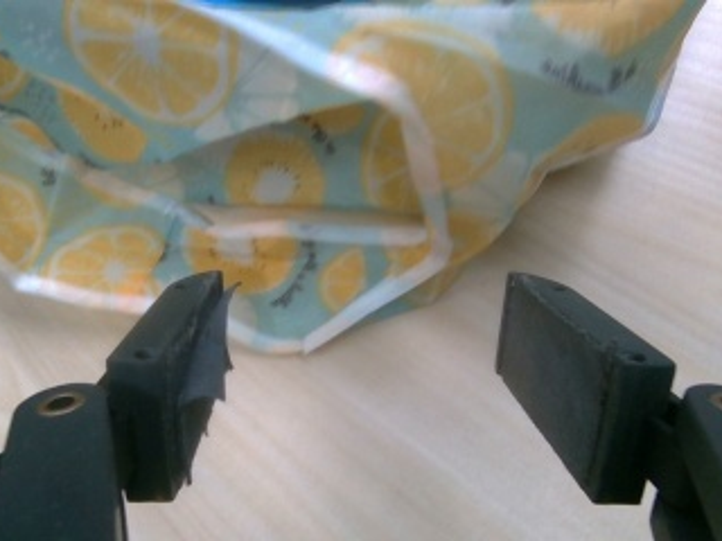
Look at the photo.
point (580, 346) camera range	7.9 cm
camera range gap point (687, 134) over point (465, 332)	4.6 cm
depth to point (590, 393)	7.6 cm
camera-to-point (145, 199) distance	20.0 cm
depth at point (705, 391)	7.1 cm
